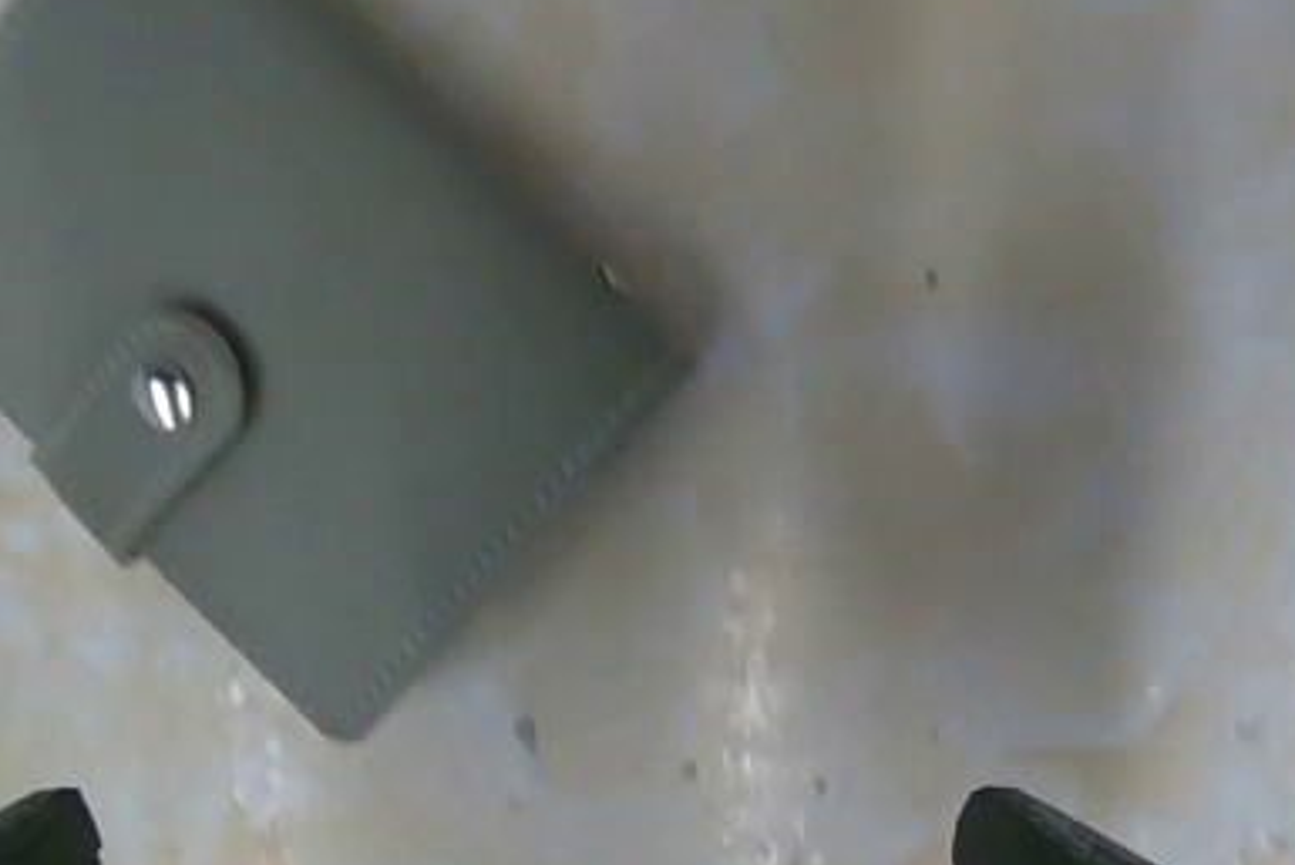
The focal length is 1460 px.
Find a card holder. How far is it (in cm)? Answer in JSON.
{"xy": [260, 287], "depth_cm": 20.0}
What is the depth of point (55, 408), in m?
0.215
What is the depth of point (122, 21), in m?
0.196
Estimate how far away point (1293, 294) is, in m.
0.179
